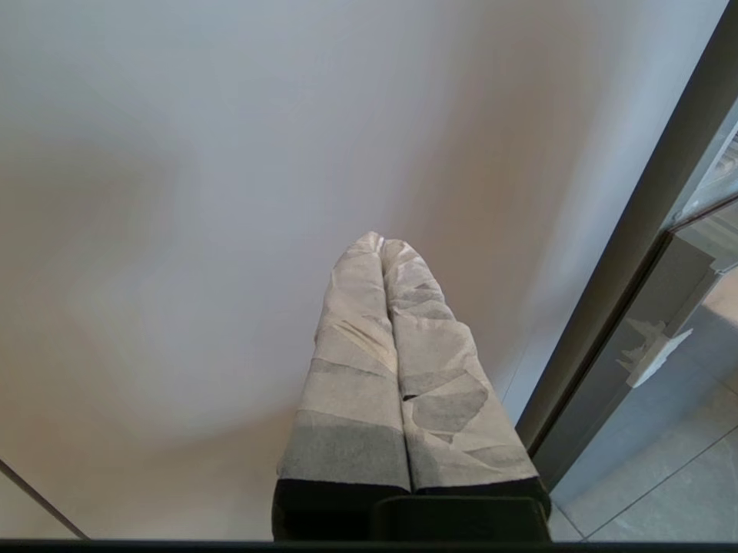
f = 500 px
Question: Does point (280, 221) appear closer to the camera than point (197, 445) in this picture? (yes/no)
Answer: Yes

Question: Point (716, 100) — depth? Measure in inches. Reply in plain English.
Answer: Estimated at 16.4 inches.

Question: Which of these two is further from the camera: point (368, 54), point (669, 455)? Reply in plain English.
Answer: Point (669, 455) is the farther one.

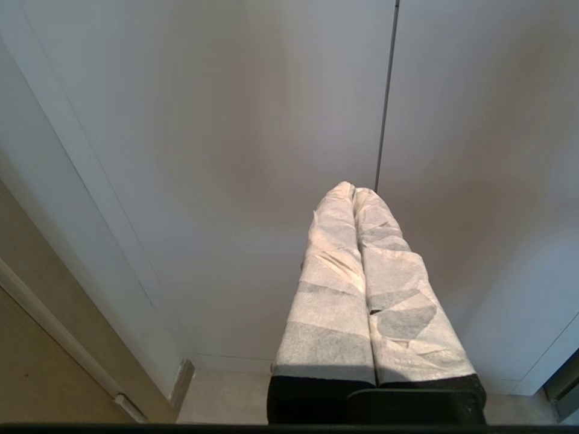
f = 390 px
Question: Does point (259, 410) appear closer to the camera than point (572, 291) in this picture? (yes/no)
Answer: No

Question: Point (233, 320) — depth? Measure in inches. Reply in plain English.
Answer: Estimated at 40.5 inches.

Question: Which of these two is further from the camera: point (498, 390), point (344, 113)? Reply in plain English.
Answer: Point (498, 390) is the farther one.

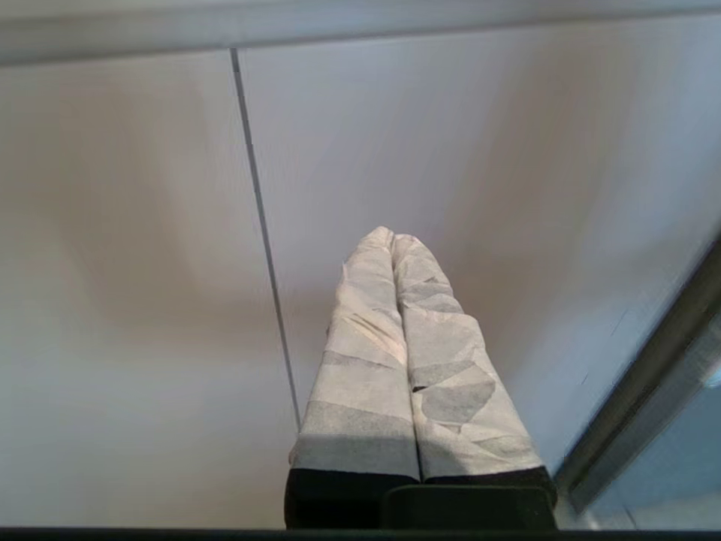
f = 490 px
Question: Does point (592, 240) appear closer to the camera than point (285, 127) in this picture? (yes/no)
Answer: No

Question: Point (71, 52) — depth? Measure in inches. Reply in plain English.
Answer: Estimated at 12.8 inches.

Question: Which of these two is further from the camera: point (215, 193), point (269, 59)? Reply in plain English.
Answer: Point (215, 193) is the farther one.

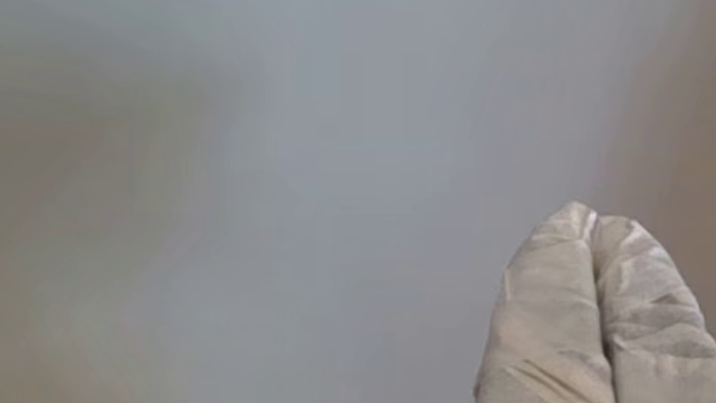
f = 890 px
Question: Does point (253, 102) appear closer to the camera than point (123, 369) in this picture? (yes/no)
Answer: Yes

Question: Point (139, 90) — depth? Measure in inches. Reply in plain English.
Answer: Estimated at 9.9 inches.

